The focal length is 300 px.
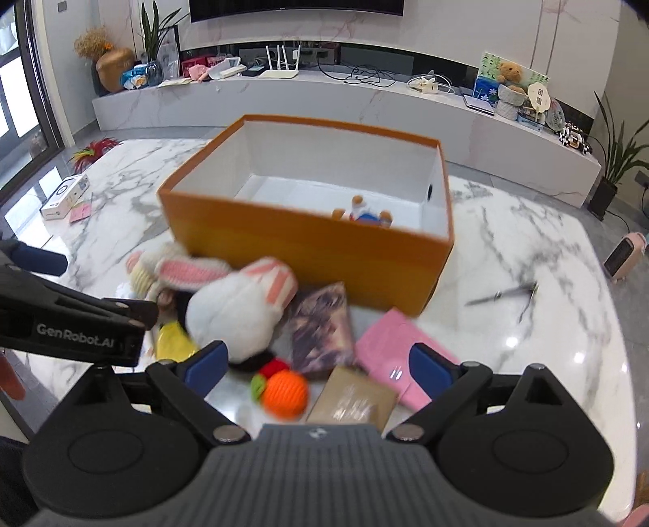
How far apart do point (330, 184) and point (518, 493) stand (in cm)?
51.6

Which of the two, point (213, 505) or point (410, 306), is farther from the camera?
point (410, 306)

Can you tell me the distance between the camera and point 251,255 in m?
0.33

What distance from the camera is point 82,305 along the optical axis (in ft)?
0.31

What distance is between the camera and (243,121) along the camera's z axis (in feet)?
1.51

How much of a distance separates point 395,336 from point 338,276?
0.293ft

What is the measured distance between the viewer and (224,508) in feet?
0.11

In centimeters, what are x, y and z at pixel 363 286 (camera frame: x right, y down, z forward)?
(4.3, 1.7, 32.7)

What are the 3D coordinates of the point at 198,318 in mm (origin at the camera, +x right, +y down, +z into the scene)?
(-115, 43, 259)

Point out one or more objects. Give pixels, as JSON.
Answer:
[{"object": "small pink space heater", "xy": [625, 255]}, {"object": "teddy bear", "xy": [510, 73]}, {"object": "large dark television screen", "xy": [295, 5]}, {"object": "white Wi-Fi router", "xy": [280, 70]}]

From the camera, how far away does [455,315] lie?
0.34 metres

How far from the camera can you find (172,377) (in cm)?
7.9

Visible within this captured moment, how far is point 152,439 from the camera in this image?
0.05 metres

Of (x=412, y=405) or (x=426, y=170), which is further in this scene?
(x=426, y=170)

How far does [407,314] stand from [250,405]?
20.0 centimetres

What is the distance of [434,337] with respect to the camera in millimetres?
323

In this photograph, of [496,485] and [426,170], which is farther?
[426,170]

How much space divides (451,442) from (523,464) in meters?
0.02
